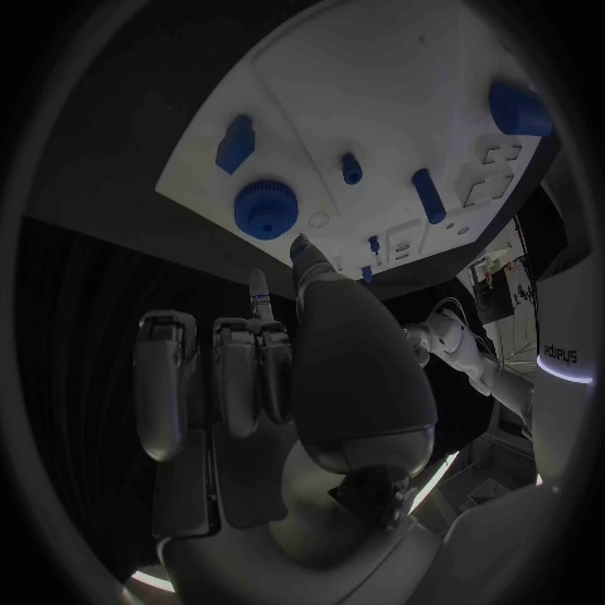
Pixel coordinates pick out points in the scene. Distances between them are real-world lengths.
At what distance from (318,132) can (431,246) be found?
0.976 ft

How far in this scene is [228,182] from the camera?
118 mm

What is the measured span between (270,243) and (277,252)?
0.03 metres

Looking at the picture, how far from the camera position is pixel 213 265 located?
241mm

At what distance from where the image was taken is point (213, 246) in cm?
19.7

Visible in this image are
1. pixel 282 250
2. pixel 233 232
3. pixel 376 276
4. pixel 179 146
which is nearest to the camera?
pixel 179 146

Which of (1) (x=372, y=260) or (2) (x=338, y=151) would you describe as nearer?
(2) (x=338, y=151)

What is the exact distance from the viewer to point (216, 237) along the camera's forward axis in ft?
0.60

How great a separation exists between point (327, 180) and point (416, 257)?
307 mm

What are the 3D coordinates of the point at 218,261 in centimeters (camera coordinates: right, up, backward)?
(-12.1, 4.8, -23.4)

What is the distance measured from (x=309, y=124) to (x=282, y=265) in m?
0.21

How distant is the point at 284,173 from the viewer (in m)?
0.12

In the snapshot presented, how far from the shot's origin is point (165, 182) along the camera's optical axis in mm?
98

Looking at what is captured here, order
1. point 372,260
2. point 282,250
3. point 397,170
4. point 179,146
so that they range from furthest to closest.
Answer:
point 372,260
point 282,250
point 397,170
point 179,146

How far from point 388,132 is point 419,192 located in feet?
0.18

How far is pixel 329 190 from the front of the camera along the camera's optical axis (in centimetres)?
12.9

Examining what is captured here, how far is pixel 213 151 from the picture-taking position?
0.09m

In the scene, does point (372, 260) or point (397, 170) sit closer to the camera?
point (397, 170)

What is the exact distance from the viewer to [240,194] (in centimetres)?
12.8

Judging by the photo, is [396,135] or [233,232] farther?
[233,232]

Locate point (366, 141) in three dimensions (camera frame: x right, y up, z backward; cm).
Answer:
(4.5, 8.5, -8.8)

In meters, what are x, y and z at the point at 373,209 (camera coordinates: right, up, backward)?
(0.077, 0.076, -0.154)

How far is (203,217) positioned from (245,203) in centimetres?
5.7
